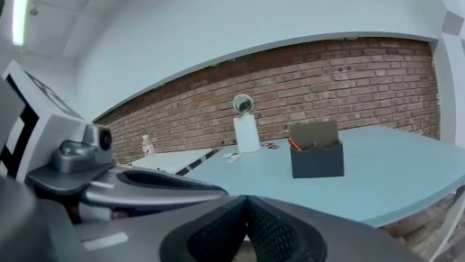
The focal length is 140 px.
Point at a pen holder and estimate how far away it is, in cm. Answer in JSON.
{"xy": [316, 150], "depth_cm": 36.9}
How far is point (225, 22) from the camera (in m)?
0.800
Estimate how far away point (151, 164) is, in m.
0.743
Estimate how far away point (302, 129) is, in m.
0.429
